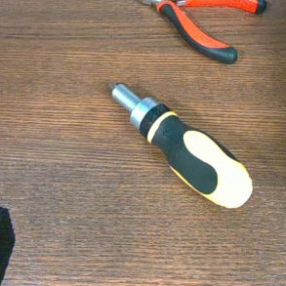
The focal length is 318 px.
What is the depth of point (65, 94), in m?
0.235
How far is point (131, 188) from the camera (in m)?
0.198
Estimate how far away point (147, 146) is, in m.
0.212
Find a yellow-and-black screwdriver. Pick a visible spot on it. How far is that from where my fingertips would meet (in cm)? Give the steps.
Where the fingertips would meet: pixel (160, 223), depth ≈ 9.5 cm
Yellow-and-black screwdriver: pixel (183, 145), depth ≈ 18.0 cm
Forward = object depth - fingertip depth = 18.0 - 9.5 = 8.5 cm
Right of the fingertips ≈ 1.2 cm
Down from the fingertips ≈ -1.4 cm
Distance = √(forward² + right² + down²) = √(8.5² + 1.2² + (-1.4)²) = 8.7 cm
